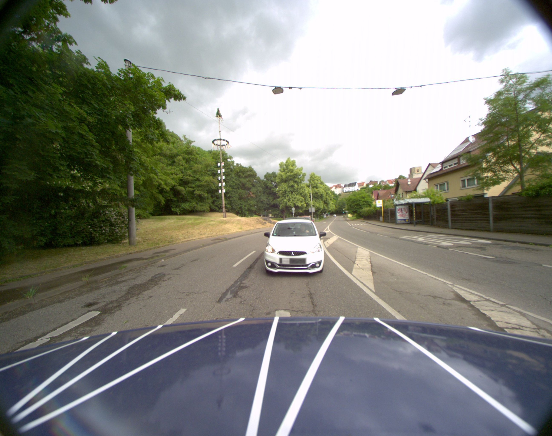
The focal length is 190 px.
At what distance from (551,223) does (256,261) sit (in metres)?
13.3

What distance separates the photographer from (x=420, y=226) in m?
19.0

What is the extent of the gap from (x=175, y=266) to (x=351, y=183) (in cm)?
3566

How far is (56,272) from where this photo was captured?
6.23 meters

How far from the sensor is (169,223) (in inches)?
839

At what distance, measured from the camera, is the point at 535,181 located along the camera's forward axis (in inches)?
387

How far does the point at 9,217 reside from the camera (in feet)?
22.2

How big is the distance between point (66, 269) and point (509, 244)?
17.6 meters

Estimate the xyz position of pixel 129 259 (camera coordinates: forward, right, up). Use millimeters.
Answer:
(8124, -6184, -1665)

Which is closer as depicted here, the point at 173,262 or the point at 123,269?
the point at 123,269

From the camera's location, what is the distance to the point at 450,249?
341 inches

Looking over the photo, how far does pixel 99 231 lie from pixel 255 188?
169 ft

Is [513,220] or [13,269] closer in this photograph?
[13,269]

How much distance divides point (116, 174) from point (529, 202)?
18.3 meters

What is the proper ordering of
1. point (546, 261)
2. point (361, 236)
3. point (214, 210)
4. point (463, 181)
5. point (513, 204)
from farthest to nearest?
point (214, 210), point (463, 181), point (361, 236), point (513, 204), point (546, 261)

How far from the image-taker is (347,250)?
30.4 ft

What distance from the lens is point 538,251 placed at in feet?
23.8

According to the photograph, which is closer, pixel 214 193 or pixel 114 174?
pixel 114 174

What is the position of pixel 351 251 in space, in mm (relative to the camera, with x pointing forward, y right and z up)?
(8954, 3450, -1463)

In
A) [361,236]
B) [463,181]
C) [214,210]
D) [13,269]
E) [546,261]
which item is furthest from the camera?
[214,210]

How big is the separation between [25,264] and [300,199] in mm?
39490

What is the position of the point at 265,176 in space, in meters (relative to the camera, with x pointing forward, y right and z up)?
(64.35, -3.82, 14.49)

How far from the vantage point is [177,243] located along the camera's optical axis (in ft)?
40.2
